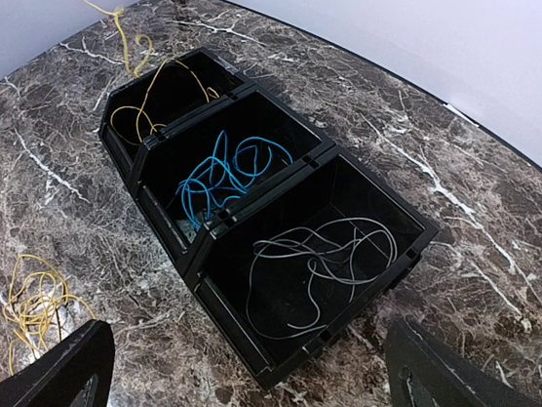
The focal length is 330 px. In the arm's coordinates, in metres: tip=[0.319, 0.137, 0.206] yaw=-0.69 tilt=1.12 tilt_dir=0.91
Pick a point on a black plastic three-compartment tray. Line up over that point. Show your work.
Black plastic three-compartment tray: pixel (314, 189)
Spot straight below the gripper: (263, 376)
Gap right in the image: about 0.051 m
Gap up in the image: about 0.159 m
Image right, in the arm's axes = (cos(yaw), sin(yaw)) = (cos(-0.69), sin(-0.69)) = (0.771, -0.637)
Image up, in the arm's axes = (-sin(yaw), cos(yaw)) = (0.637, 0.771)
Move = gap right * image right + gap up * image up = 0.051 * (0.771, -0.637) + 0.159 * (0.637, 0.771) = (0.141, 0.090) m
Goal = tip + move = (0.319, 0.137) + (0.141, 0.090) = (0.460, 0.227) m
Length of the move = sqrt(0.141^2 + 0.090^2) = 0.167 m
Lined up before moving (within 0.02 m)? 0.167 >= 0.02, so no
